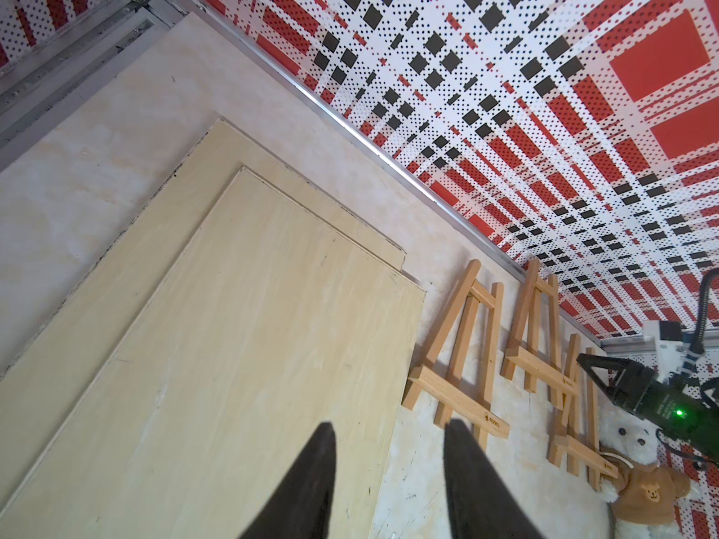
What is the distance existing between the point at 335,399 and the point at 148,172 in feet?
1.007

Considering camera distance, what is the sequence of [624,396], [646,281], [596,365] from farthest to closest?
[646,281] → [596,365] → [624,396]

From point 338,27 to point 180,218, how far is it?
12.30 inches

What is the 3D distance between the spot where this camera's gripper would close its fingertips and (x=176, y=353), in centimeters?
27.9

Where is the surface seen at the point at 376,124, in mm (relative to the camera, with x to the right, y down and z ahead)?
(33, -238, 526)

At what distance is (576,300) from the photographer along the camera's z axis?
0.734m

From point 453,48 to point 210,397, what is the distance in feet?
1.555

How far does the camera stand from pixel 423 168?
573 millimetres

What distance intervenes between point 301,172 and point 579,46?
0.374 metres

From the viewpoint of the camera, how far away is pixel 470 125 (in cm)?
46.5

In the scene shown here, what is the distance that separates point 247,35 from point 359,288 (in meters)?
0.391

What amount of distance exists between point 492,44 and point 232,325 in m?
0.438

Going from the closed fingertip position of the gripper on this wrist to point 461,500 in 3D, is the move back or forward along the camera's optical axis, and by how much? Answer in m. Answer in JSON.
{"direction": "back", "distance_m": 0.024}

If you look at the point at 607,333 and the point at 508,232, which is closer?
the point at 508,232

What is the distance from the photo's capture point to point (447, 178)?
576mm

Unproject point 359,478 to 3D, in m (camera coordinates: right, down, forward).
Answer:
(0.002, 0.226, 0.354)

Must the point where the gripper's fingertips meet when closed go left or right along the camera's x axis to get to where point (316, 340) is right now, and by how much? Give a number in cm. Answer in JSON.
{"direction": "left", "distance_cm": 5.9}

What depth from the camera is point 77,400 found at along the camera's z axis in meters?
0.269

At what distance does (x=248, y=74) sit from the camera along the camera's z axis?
0.429 m

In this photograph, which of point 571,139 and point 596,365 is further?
point 596,365

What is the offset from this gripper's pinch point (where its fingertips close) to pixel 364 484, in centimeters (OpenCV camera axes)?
(-0.2, 18.4, 25.9)

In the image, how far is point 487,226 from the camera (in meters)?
0.642

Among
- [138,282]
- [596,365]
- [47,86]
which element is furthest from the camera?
[596,365]

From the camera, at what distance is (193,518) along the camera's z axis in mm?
283

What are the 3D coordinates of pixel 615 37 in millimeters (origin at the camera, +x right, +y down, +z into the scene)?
(287, -244, 309)

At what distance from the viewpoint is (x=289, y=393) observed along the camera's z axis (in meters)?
0.339

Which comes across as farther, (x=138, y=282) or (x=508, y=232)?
(x=508, y=232)
